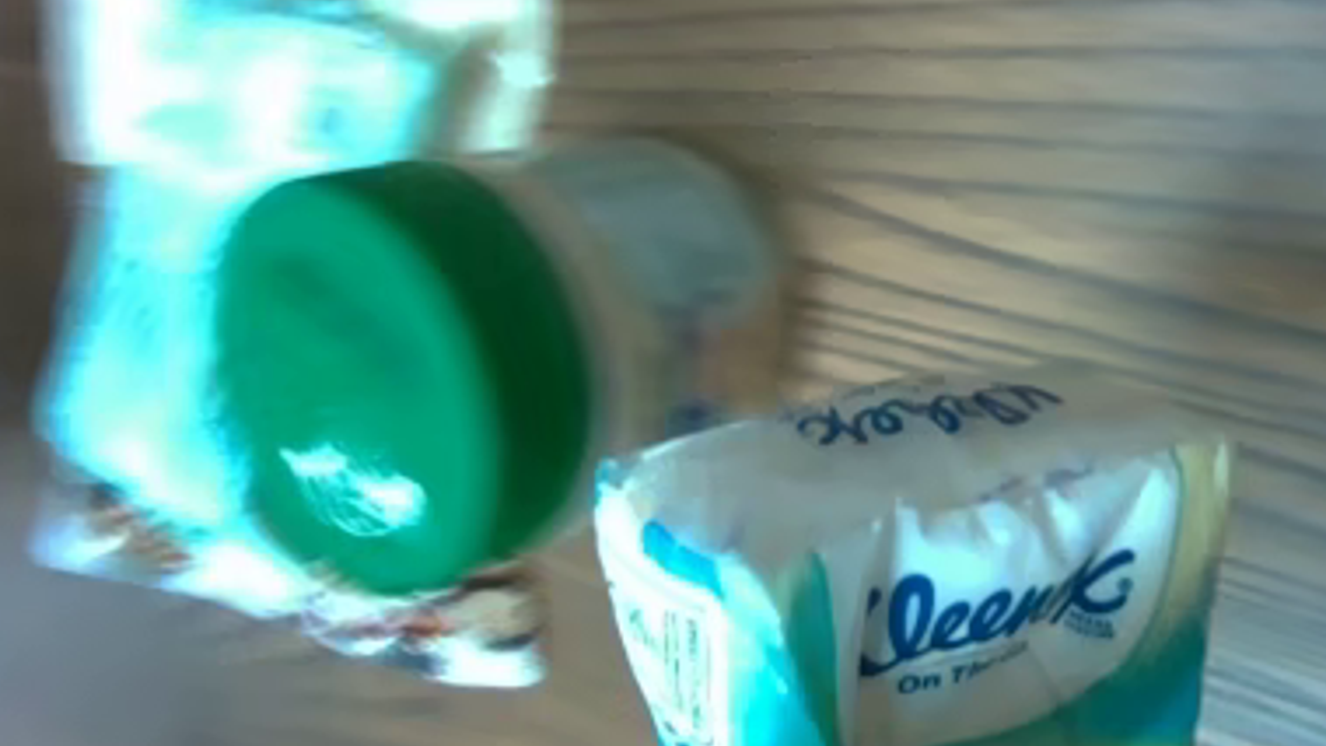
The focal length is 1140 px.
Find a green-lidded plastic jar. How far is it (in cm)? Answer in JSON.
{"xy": [488, 313], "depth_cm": 15.7}
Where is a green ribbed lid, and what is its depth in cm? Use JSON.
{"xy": [400, 369], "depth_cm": 16.2}
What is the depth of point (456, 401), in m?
0.16
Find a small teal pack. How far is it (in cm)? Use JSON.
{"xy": [914, 558], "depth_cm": 8.2}
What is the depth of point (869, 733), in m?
0.08
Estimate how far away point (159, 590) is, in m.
0.40
